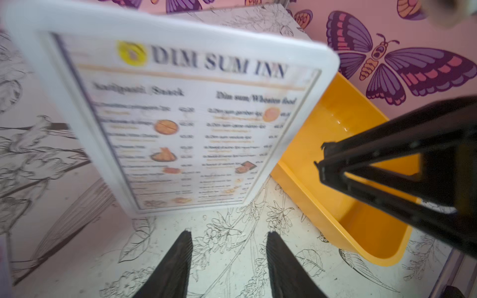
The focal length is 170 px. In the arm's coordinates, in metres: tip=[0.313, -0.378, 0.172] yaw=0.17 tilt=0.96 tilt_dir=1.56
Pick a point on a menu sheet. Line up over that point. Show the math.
Menu sheet: pixel (192, 112)
Spot straight below the gripper: (202, 238)
Gap right in the image: about -0.028 m
Gap up in the image: about 0.074 m
Image right, in the arm's axes = (cos(yaw), sin(yaw)) = (cos(0.17), sin(0.17)) = (0.986, 0.169)
Image up, in the arm's axes = (-sin(yaw), cos(yaw)) = (-0.169, 0.986)
Move = gap right * image right + gap up * image up = -0.028 * (0.986, 0.169) + 0.074 * (-0.169, 0.986) = (-0.040, 0.068) m
Target = tip + move = (0.313, -0.378) + (-0.040, 0.068) = (0.273, -0.310) m
Length of the move = sqrt((-0.040)^2 + 0.068^2) = 0.079 m
Already lined up (within 0.02 m)? 0.079 >= 0.02, so no
